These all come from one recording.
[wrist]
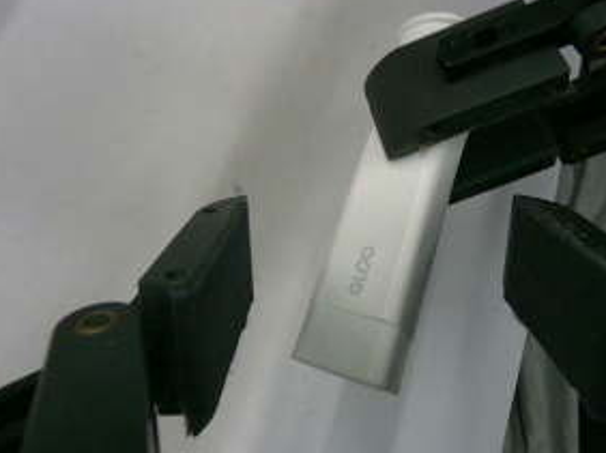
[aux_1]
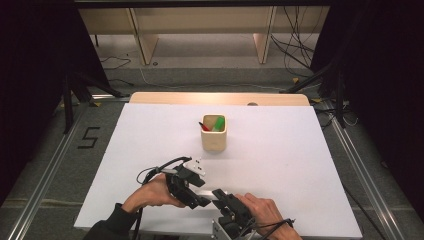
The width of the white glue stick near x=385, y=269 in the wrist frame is 0.020 m.
